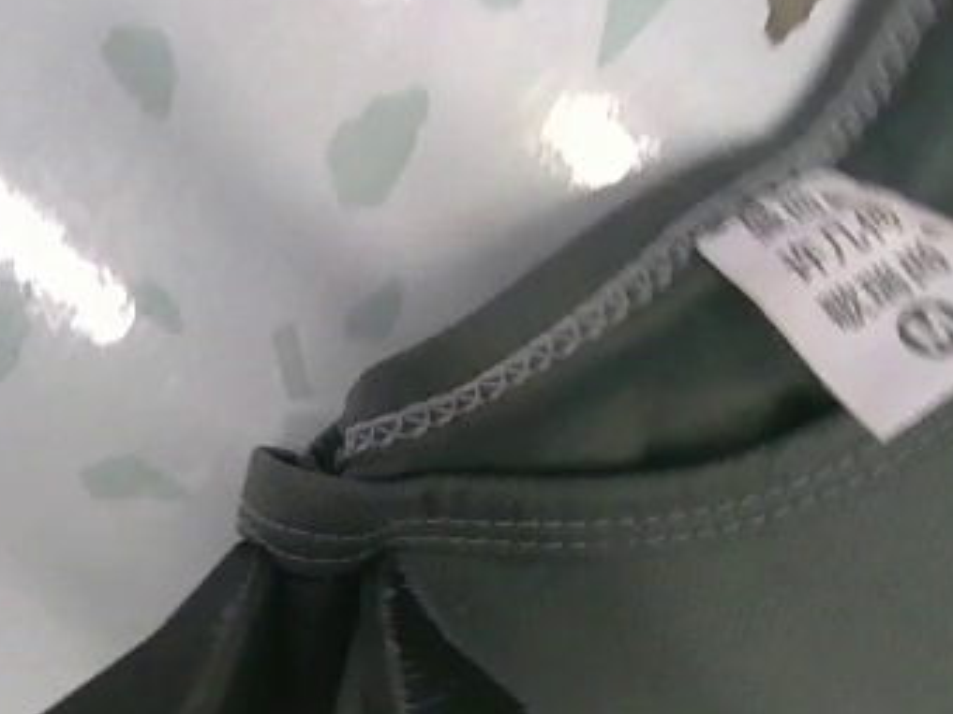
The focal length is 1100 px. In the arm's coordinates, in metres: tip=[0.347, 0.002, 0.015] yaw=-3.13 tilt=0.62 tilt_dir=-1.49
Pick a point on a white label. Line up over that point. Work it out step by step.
White label: at (906, 304)
Going straight down, the gripper lands at: (317, 572)
Offset right in the picture ~ 0.066 m
Offset up in the picture ~ 0.040 m
Picture right, in the arm's axes = (cos(yaw), sin(yaw)) = (cos(-3.13), sin(-3.13)) = (-1.000, -0.012)
Picture up, in the arm's axes = (-sin(yaw), cos(yaw)) = (0.012, -1.000)
Move = offset right * picture right + offset up * picture up = 0.066 * (-1.000, -0.012) + 0.040 * (0.012, -1.000) = (-0.066, -0.041) m
New position = tip + move = (0.347, 0.002) + (-0.066, -0.041) = (0.281, -0.039) m
Distance to move = sqrt((-0.066)**2 + (-0.041)**2) = 0.078 m
Lined up already (within 0.02 m)? 0.078 >= 0.02, so no
